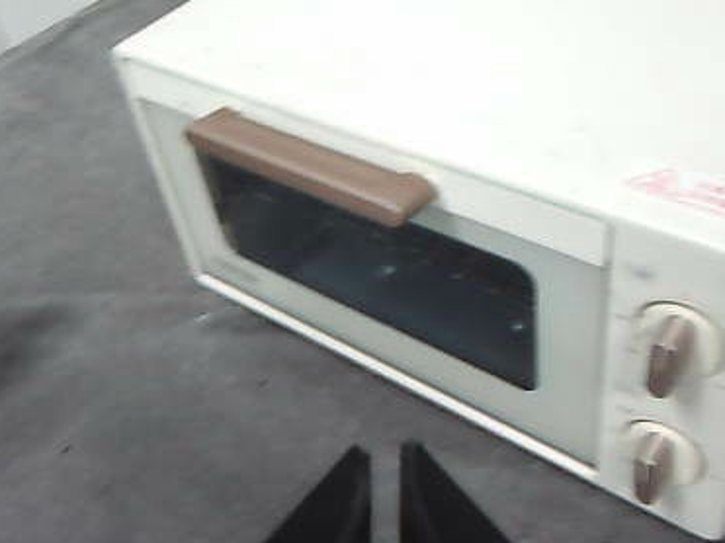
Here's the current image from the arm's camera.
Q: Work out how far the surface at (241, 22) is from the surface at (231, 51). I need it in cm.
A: Roughly 3.1 centimeters
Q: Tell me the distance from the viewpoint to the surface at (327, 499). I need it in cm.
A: Roughly 10.4 centimeters
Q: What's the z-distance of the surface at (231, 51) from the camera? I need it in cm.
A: Roughly 45.7 centimeters
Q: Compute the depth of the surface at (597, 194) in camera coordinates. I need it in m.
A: Roughly 0.335 meters
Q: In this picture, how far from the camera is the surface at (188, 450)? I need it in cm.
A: Roughly 52.9 centimeters
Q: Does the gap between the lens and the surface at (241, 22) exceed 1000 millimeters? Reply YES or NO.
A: NO
